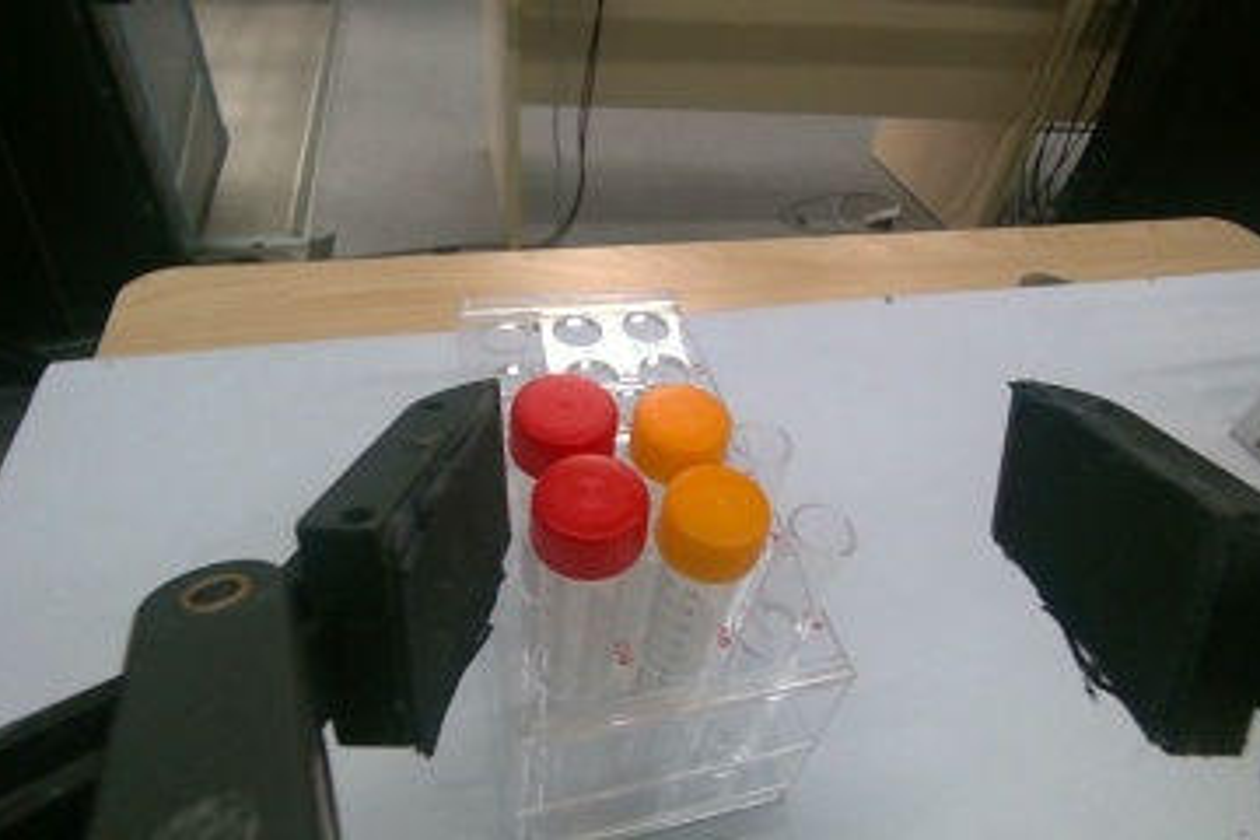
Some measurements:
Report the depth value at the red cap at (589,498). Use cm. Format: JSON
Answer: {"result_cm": 13.2}
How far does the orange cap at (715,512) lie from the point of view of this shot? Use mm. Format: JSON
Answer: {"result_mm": 140}
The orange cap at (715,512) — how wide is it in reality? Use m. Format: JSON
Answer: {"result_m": 0.020}
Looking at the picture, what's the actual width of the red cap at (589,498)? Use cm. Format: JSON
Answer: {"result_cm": 1.9}
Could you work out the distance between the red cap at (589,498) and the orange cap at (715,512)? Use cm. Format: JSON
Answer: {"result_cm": 2.4}
